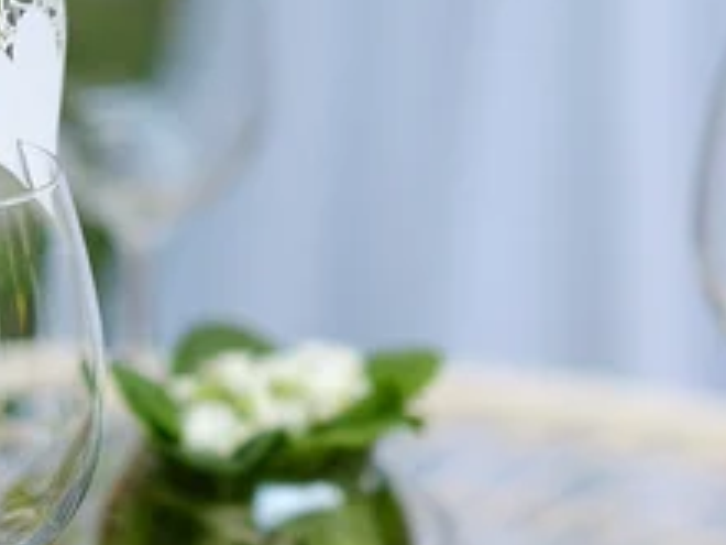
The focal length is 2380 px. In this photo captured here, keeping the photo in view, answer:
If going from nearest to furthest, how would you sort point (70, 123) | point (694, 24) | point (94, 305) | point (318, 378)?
point (94, 305), point (318, 378), point (70, 123), point (694, 24)

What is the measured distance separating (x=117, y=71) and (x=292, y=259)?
0.95m

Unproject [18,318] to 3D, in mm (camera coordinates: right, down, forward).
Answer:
(-101, 14, 696)

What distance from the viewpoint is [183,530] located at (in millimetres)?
903

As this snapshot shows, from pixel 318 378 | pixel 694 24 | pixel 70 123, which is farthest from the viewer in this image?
pixel 694 24

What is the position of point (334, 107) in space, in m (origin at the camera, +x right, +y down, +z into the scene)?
(-0.03, -0.15, 2.17)

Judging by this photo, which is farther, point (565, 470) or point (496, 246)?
point (496, 246)

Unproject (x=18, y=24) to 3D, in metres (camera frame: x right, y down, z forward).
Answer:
(-0.10, -0.07, 0.71)

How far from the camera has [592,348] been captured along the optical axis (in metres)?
2.08

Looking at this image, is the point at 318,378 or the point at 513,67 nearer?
the point at 318,378

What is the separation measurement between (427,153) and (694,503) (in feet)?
2.91

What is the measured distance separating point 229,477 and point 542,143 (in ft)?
4.00

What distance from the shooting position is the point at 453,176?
212 cm

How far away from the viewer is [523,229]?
6.91 ft

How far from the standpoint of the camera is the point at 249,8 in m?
1.27

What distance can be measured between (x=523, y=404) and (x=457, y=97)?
83 cm

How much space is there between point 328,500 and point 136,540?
0.07m

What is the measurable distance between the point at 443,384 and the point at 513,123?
2.61 feet

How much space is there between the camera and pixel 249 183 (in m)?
2.20

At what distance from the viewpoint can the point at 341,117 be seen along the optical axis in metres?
2.17

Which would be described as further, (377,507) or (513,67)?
(513,67)

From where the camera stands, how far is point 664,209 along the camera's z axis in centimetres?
203

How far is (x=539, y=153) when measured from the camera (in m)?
2.09
